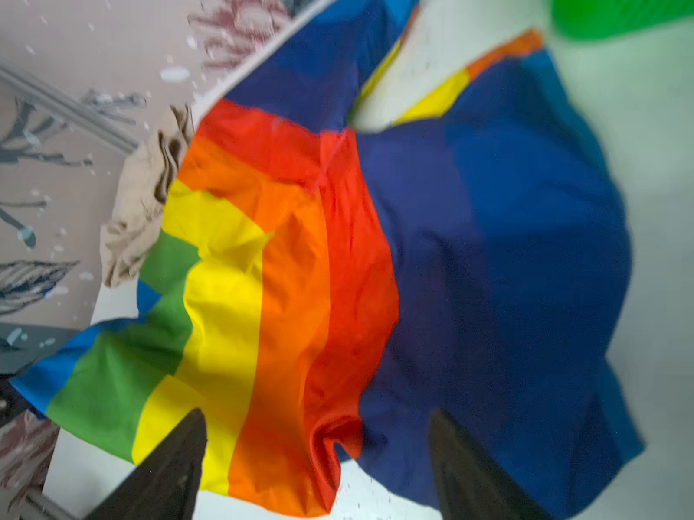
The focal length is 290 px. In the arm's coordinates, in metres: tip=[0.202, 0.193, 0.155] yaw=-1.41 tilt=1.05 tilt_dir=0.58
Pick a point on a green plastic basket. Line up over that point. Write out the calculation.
Green plastic basket: at (584, 18)
Spot straight below the gripper: (417, 413)
Error right in the image ≈ 0.152 m
Error up in the image ≈ 0.236 m
Image right, in the arm's axes = (cos(yaw), sin(yaw)) = (cos(-1.41), sin(-1.41)) = (0.160, -0.987)
Image up, in the arm's axes = (-sin(yaw), cos(yaw)) = (0.987, 0.160)
Move = error right × image right + error up × image up = 0.152 × (0.160, -0.987) + 0.236 × (0.987, 0.160) = (0.257, -0.112) m
Target = tip + move = (0.202, 0.193) + (0.257, -0.112) = (0.459, 0.081) m
Distance to move = √(0.257² + (-0.112)²) = 0.280 m
Lined up before the move (within 0.02 m)? 0.280 ≥ 0.02, so no
